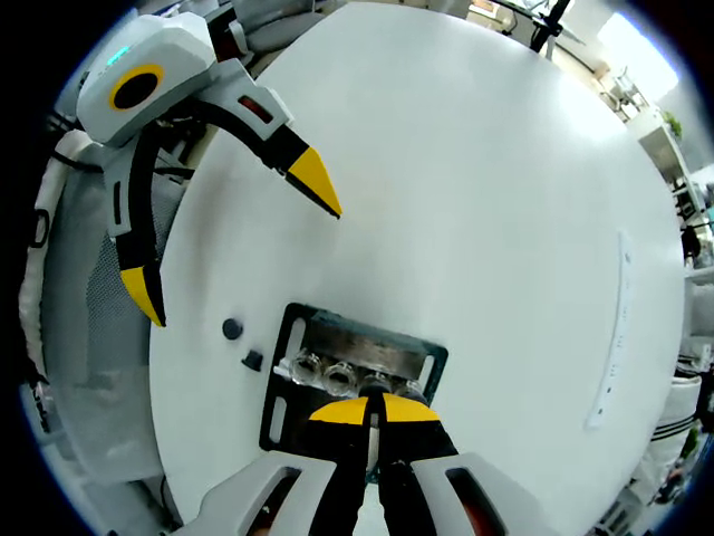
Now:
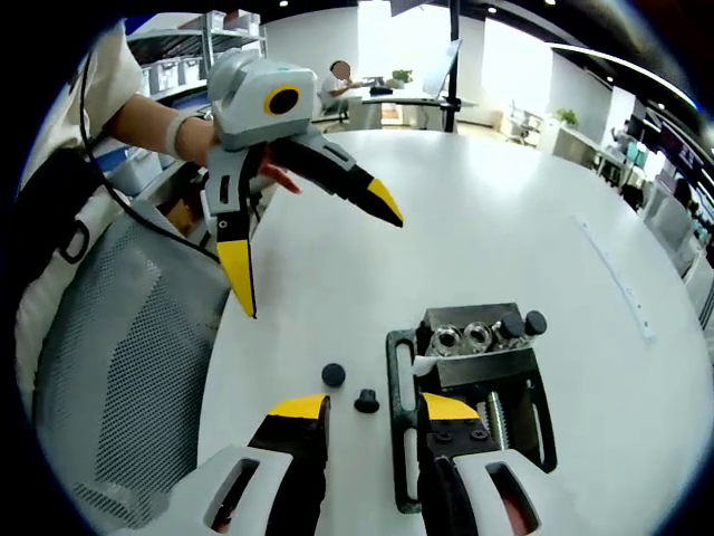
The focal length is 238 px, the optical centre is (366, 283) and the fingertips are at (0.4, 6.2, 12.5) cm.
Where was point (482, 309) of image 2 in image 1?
[378, 345]
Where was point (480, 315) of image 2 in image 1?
[369, 351]
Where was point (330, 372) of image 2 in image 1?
[230, 327]
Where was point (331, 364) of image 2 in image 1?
[232, 320]
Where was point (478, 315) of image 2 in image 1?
[366, 350]
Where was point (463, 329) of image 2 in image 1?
[326, 367]
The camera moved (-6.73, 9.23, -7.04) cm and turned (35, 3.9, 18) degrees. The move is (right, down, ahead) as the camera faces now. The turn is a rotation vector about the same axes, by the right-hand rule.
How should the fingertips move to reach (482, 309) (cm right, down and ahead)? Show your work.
Same point in image 1: (378, 345)
Lens distortion: small
Corrected for the turn = (378, 345) rotated by (-35, -3.9, -18) degrees = (421, 549)
Shift in y = 549 - 309 = 240 px
Pixels from centre = 549 - 283 = 266 px
Depth = (focal length × move down - pixels from centre × move ahead) / shift = (238 × 9.23 - 266 × (-7.04)) / 240 = (2196.74 - (-1872.64)) / 240 = 4069.38 / 240 = 17.0 cm
Right of the camera ≈ 9.1 cm
Down from the camera ≈ 2.1 cm
Offset = (right, down, depth) - fingertips = (9.1, 2.1, 17.0) - (0.4, 6.2, 12.5) = (8.7, -4.1, 4.5) cm
Would the fingertips close on that exact spot? no
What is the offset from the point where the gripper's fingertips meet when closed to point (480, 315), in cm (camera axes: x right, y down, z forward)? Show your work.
Same point in image 1: (369, 351)
Lens distortion: small
Corrected for the turn = (369, 351) rotated by (-35, -3.9, -18) degrees = (413, 567)
Shift in y = 567 - 315 = 252 px
Pixels from centre = 567 - 283 = 284 px
Depth = (focal length × move down - pixels from centre × move ahead) / shift = (238 × 9.23 - 284 × (-7.04)) / 252 = (2196.74 - (-1999.36)) / 252 = 4196.1 / 252 = 16.7 cm
Right of the camera ≈ 8.7 cm
Down from the camera ≈ 2.5 cm
Offset = (right, down, depth) - fingertips = (8.7, 2.5, 16.7) - (0.4, 6.2, 12.5) = (8.3, -3.7, 4.2) cm
Would the fingertips close on that exact spot? no
